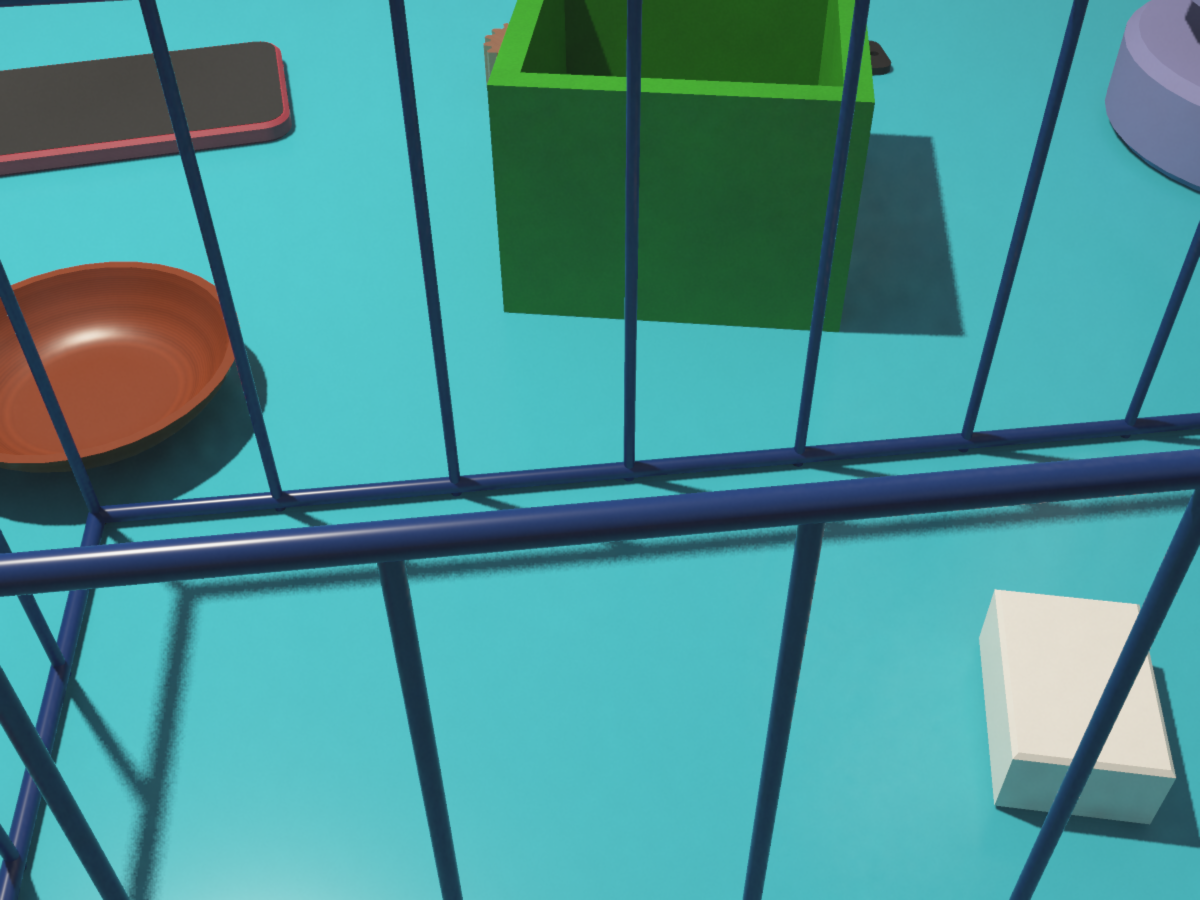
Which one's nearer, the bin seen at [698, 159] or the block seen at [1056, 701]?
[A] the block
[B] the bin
A
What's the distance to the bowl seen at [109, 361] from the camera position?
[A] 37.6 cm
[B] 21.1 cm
A
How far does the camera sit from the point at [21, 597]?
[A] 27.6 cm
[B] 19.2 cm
A
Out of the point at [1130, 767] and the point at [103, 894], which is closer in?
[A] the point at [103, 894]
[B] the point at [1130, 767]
A
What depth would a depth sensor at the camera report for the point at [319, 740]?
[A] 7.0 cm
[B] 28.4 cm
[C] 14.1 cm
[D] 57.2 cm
B
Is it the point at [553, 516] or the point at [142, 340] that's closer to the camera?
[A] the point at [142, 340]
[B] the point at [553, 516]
B
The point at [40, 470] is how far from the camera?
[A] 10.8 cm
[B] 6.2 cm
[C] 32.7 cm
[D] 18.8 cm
C
